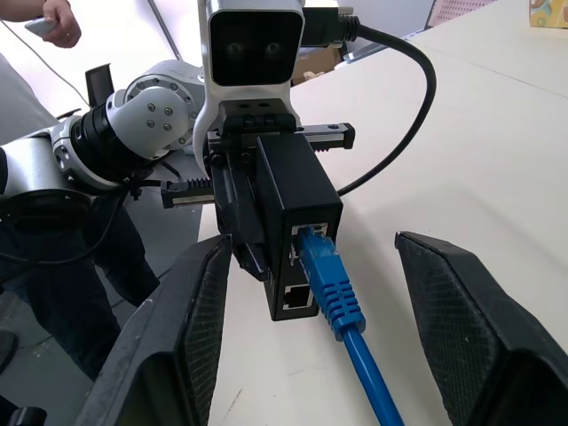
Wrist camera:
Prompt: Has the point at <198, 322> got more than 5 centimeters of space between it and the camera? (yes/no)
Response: Yes.

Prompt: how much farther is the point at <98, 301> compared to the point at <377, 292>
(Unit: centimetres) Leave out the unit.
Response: 59.0

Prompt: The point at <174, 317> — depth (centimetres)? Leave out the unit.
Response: 6.3

